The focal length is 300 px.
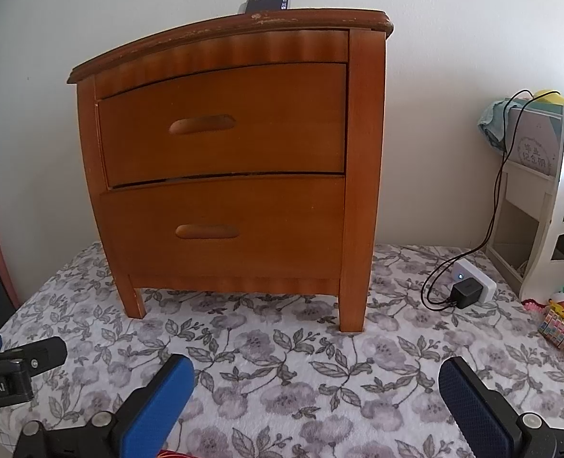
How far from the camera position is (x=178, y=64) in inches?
13.41

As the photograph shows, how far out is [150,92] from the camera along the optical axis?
360 millimetres

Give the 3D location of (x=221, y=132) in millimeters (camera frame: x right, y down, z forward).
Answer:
(-83, -131, 375)

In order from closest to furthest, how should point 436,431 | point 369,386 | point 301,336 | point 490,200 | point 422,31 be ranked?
point 436,431 < point 369,386 < point 301,336 < point 422,31 < point 490,200

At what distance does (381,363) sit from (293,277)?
0.192 m

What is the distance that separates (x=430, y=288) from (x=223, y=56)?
0.575m

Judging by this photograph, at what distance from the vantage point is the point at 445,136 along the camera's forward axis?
647mm

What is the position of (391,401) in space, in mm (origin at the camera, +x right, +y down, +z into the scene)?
(146, 232, 329)

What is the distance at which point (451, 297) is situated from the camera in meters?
0.507

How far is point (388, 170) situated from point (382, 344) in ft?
1.482

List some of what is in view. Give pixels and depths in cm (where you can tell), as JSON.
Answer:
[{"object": "grey flowered bedspread", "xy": [309, 378], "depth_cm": 38.3}, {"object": "brown wooden nightstand", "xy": [232, 163], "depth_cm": 39.0}, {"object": "black cable", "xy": [497, 190]}]

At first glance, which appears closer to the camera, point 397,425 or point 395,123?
point 397,425

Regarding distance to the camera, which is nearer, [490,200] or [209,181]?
[209,181]

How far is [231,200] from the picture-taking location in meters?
0.393

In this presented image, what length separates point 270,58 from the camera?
1.077ft

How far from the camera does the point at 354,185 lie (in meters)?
0.374

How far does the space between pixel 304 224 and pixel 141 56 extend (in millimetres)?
346

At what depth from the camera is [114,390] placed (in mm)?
359
